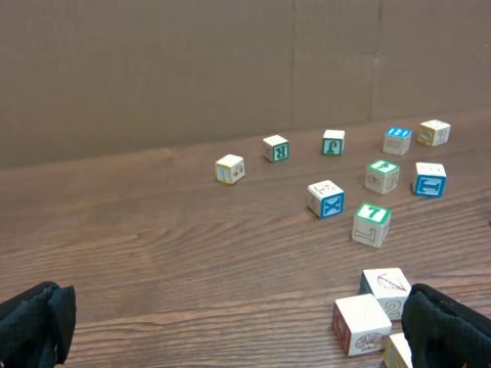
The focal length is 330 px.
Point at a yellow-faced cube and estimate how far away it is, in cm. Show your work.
Pixel: (230, 168)
Edge pixels: (230, 154), (230, 183)
Apparent span = 183 − 154 = 29 px
True span ≈ 4.1 cm
Depth = focal length × true span ÷ apparent span = 330 × 4.1 ÷ 29 = 46.7 cm
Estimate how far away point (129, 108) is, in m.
0.60
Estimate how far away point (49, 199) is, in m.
0.50
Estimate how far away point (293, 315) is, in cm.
28.1
